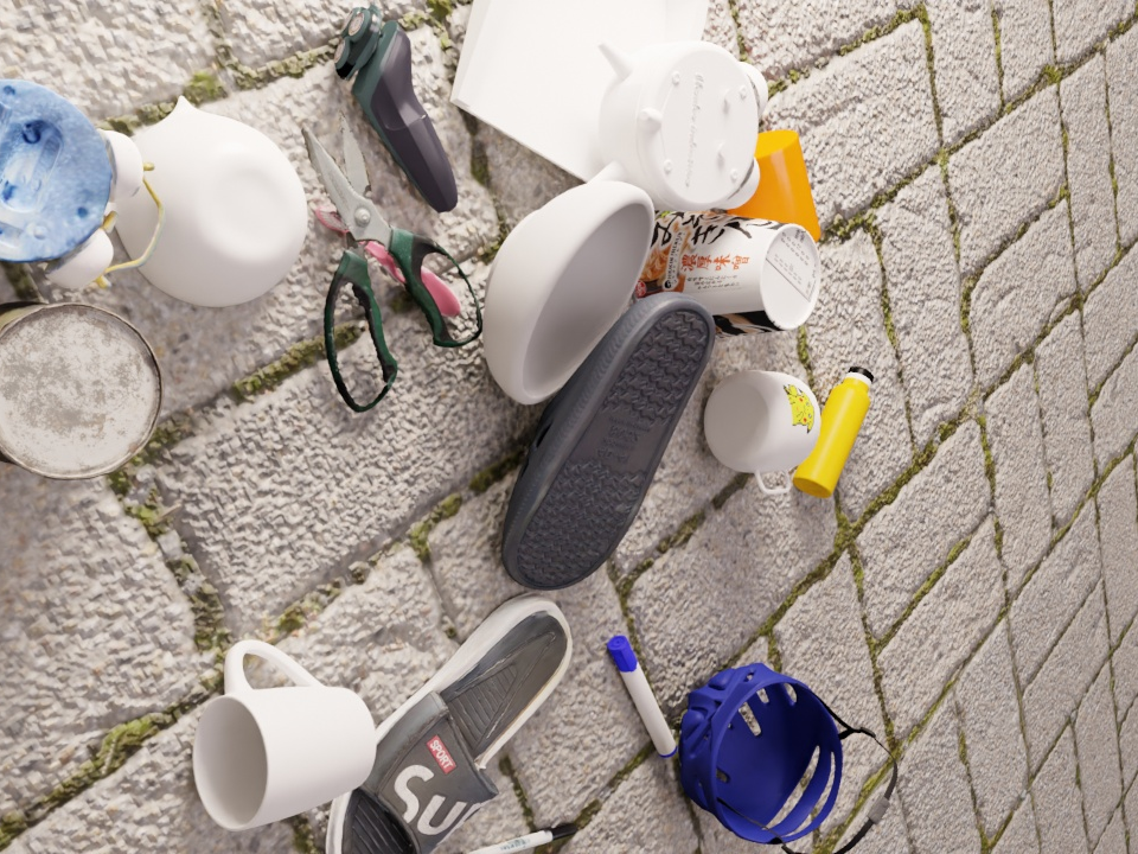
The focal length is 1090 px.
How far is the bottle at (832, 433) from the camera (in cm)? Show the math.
Opposite edges: (864, 367), (808, 494)
True span ≈ 14.6 cm
Span in pixels = √((864 − 808)² + (494 − 367)²) = 139 px
Depth = focal length × true span / span in pixels = 1090 × 14.6 / 139 = 114.5 cm
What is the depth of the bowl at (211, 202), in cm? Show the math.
Opposite edges: (186, 99), (186, 303)
True span ≈ 12.0 cm
Span in pixels = 303 − 99 = 204 px
Depth = focal length × true span / span in pixels = 1090 × 12.0 / 204 = 64.1 cm
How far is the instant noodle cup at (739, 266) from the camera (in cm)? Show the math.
Opposite edges: (645, 262), (820, 288)
True span ≈ 15.0 cm
Span in pixels = √((820 − 645)² + (288 − 262)²) = 177 px
Depth = focal length × true span / span in pixels = 1090 × 15.0 / 177 = 92.4 cm
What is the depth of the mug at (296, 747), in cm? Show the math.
Opposite edges: (257, 640), (257, 827)
True span ≈ 12.1 cm
Span in pixels = 827 − 640 = 187 px
Depth = focal length × true span / span in pixels = 1090 × 12.1 / 187 = 70.5 cm
